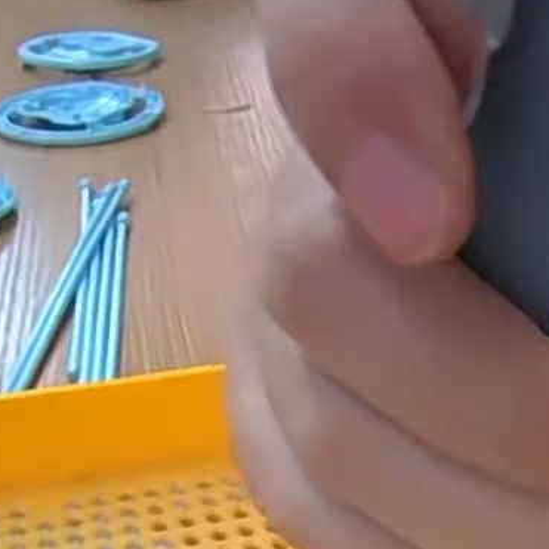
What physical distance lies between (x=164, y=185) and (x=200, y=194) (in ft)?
0.070

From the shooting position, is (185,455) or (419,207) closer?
(419,207)

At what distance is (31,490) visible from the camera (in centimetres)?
28.6

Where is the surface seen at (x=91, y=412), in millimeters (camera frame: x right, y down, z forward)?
(-49, 36, 283)

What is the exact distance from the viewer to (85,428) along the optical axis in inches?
11.20

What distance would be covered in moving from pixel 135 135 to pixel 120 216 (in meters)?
0.137

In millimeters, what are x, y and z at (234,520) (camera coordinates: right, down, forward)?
(-10, 63, 275)

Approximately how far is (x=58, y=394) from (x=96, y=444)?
0.019 metres

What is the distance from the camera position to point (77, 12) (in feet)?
3.479

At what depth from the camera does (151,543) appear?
26.7 centimetres

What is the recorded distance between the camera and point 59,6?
1053 mm

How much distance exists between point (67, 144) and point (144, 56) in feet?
0.632

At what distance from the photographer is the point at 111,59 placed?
30.25 inches

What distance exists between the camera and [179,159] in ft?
1.965

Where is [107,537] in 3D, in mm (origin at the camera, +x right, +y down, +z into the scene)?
(-42, 66, 270)

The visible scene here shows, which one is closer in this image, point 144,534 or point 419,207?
point 419,207

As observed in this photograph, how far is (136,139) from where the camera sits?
2.031 ft

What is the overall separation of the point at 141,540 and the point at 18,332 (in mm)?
160

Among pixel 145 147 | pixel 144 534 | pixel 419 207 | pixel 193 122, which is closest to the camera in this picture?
pixel 419 207

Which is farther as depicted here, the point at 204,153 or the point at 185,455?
the point at 204,153

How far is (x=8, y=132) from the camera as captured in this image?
2.098 feet

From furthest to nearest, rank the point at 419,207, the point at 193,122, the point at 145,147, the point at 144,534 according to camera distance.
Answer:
the point at 193,122 > the point at 145,147 > the point at 144,534 > the point at 419,207

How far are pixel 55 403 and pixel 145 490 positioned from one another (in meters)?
0.034
